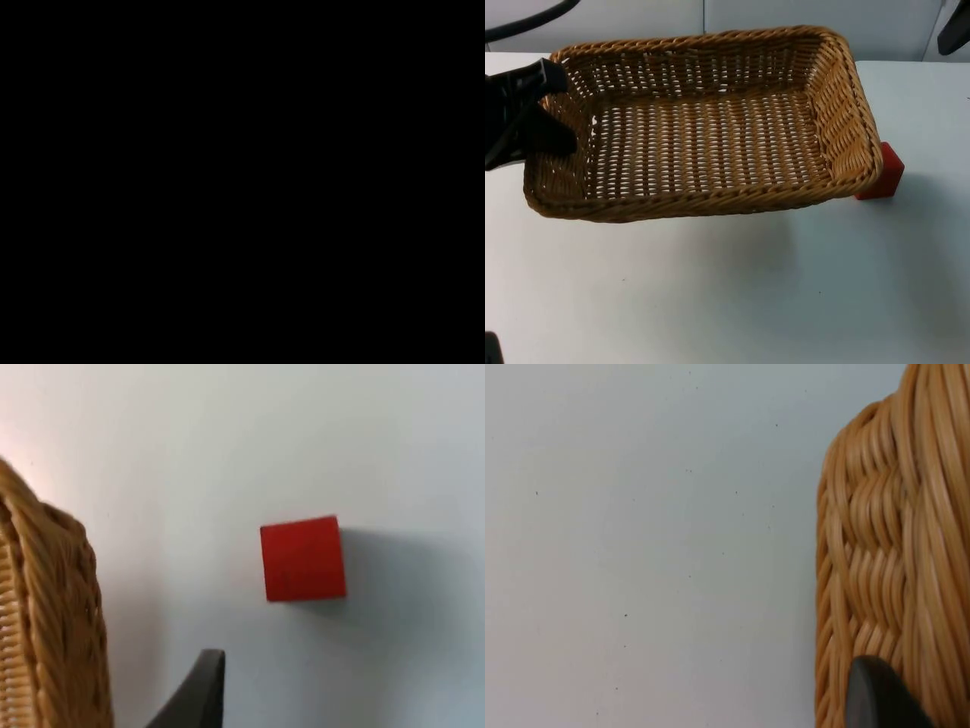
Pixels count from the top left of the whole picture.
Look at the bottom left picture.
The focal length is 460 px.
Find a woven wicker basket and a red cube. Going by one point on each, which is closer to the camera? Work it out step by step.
Woven wicker basket: pixel (45, 622), depth: about 19.7 cm
Red cube: pixel (303, 558), depth: about 28.5 cm
Depths: 19.7 < 28.5
Closer: woven wicker basket
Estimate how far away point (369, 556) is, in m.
0.322
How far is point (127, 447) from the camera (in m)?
0.382
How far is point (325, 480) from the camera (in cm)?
33.7
